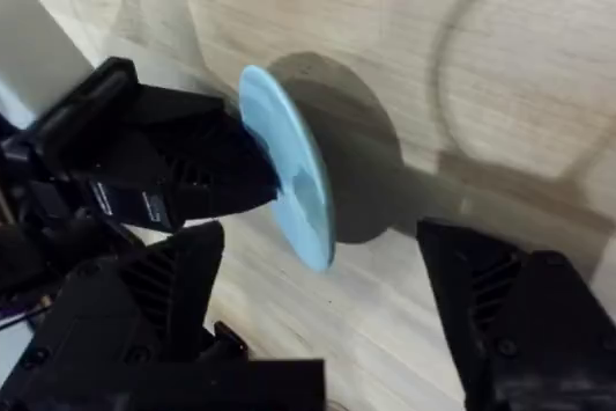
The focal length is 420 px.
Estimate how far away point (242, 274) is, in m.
0.370
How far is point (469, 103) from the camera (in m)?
0.173
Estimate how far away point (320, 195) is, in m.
0.182
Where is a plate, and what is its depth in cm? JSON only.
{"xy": [291, 174], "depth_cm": 22.5}
